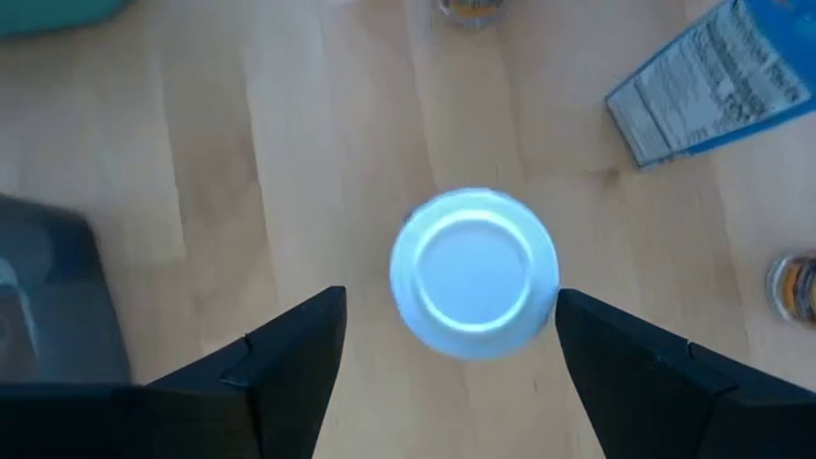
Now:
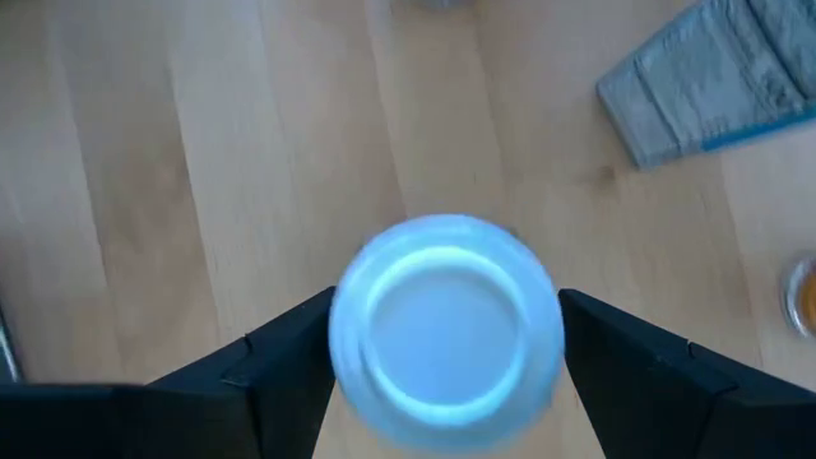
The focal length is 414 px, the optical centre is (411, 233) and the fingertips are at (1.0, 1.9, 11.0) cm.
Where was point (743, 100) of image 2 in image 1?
[716, 114]
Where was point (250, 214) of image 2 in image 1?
[306, 199]
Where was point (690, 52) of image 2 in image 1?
[675, 73]
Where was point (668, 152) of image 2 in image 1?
[664, 156]
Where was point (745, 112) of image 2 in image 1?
[717, 125]
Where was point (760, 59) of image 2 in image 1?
[723, 82]
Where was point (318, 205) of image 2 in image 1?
[363, 192]
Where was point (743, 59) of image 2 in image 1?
[711, 81]
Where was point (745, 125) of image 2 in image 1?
[718, 135]
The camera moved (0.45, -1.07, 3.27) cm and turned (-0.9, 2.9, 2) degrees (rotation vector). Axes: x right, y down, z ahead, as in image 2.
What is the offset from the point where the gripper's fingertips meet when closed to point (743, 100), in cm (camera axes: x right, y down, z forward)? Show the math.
Same point in image 1: (716, 114)
Lens distortion: small
With the camera's turn undone = (716, 114) rotated by (0.9, -2.9, -2) degrees = (682, 101)
Parallax in x = 682 - 743 = -61 px
Pixels from centre = 682 - 411 = 271 px
Depth = (focal length * move right - pixels from centre * move ahead) / parallax = (414 * 0.45 - 271 * 3.27) / (-61) = (186.3 - 886.17) / (-61) = -699.87 / (-61) = 11.5 cm
Right of the camera ~ 9.4 cm
Down from the camera ~ -3.8 cm
Offset = (right, down, depth) - fingertips = (9.4, -3.8, 11.5) - (1.0, 1.9, 11.0) = (8.4, -5.7, 0.5) cm
Would closing now pinch that exact spot? no
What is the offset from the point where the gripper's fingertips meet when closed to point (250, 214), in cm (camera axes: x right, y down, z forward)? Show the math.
Same point in image 1: (306, 199)
Lens distortion: small
With the camera's turn undone = (306, 199) rotated by (0.9, -2.9, -2) degrees = (282, 196)
Parallax in x = 282 - 250 = 32 px
Pixels from centre = 282 - 411 = -129 px
Depth = (focal length * move right - pixels from centre * move ahead) / parallax = (414 * 0.45 - (-129) * 3.27) / 32 = (186.3 - (-421.83)) / 32 = 608.13 / 32 = 19.0 cm
Right of the camera = (x - centre x) * depth / focal length = (250 - 411) * 19.0 / 414 = -7.4 cm
Down from the camera = (y - centre y) * depth / focal length = (214 - 233) * 19.0 / 414 = -0.9 cm
Offset = (right, down, depth) - fingertips = (-7.4, -0.9, 19.0) - (1.0, 1.9, 11.0) = (-8.4, -2.8, 8.0) cm
Would closing now pinch that exact spot? no
